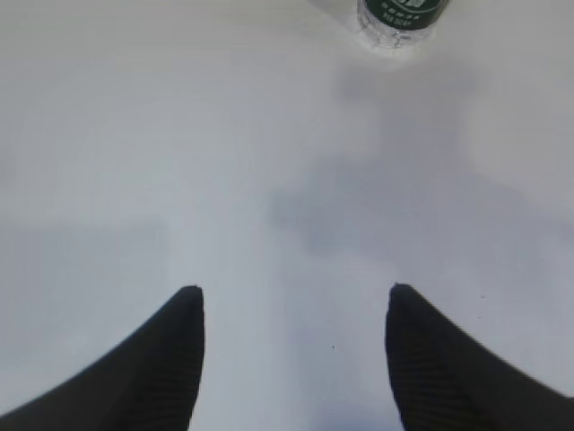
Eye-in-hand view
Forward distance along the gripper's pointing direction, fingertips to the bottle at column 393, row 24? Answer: 223mm.
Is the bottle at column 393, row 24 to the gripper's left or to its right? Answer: Right.
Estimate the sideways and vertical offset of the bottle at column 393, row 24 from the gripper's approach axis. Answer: Right by 68mm, up by 76mm.
